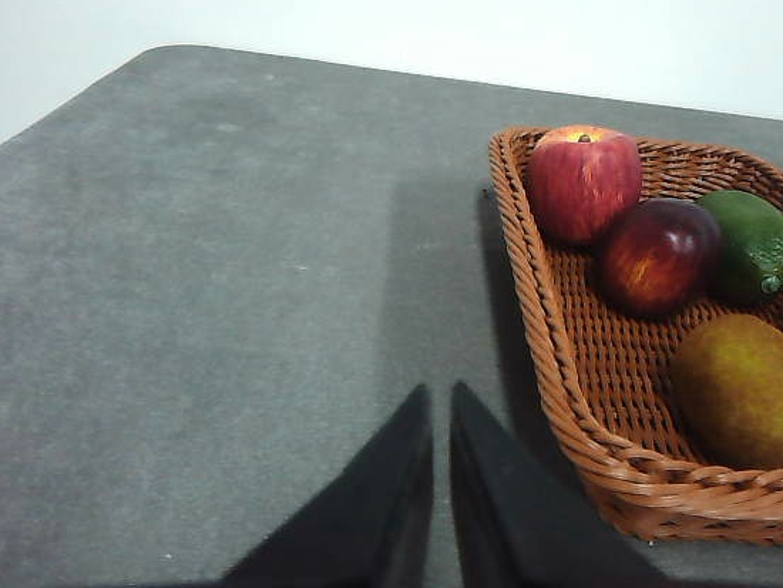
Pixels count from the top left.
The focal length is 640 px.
Prompt: For a two-finger grasp, how wide is the dark red-purple fruit located at (658, 256)? (in inches)
Response: 2.7 inches

Prompt: Which is closer: the green fruit located at (749, 244), the woven basket located at (545, 318)?
Response: the woven basket

Prompt: Need to know the nearer one: the red apple located at (584, 182) or the yellowish fruit located at (758, 395).
Response: the yellowish fruit

Prompt: From this vantage point, how far off is the dark red-purple fruit located at (658, 256)? (in inches)
Response: 12.7 inches

